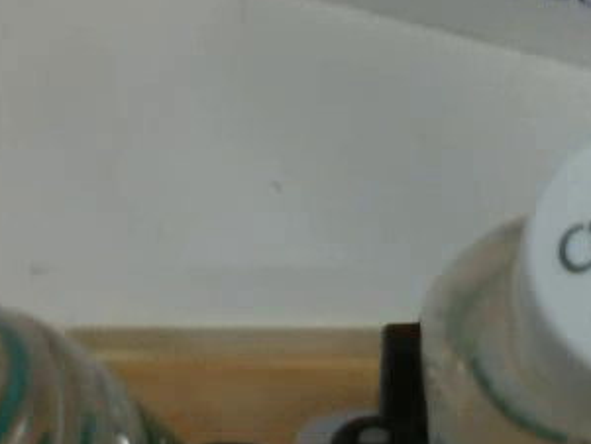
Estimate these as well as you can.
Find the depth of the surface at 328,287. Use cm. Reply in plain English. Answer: The z-distance from the camera to the surface at 328,287 is 35.6 centimetres.
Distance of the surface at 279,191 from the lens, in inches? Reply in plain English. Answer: The surface at 279,191 sits 14.6 inches from the camera.
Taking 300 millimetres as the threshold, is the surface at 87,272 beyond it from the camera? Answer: yes
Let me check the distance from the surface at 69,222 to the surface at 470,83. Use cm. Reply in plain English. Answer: The surface at 69,222 and the surface at 470,83 sit about 13.4 centimetres from each other.
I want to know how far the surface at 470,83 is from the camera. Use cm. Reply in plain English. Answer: The surface at 470,83 has a depth from the camera of 37.9 centimetres.
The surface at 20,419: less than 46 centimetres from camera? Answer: yes
